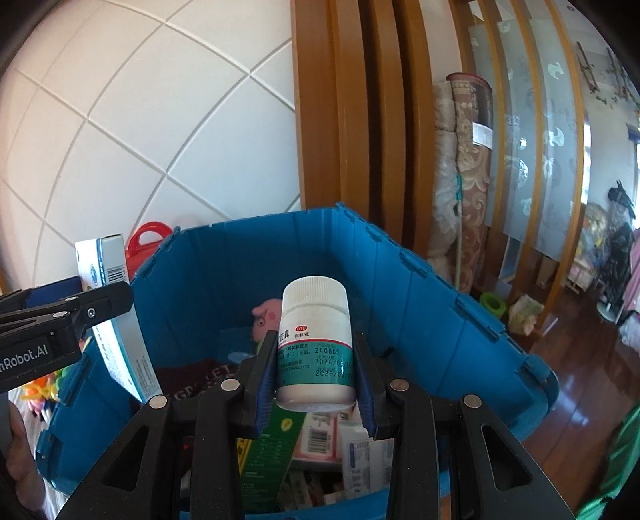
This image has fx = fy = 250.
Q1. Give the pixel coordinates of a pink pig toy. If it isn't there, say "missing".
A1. (266, 316)

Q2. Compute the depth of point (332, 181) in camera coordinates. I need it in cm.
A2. Its depth is about 71.5 cm.

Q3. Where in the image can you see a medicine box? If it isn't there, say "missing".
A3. (106, 264)

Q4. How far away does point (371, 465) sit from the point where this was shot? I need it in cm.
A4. I'd say 19.2 cm.

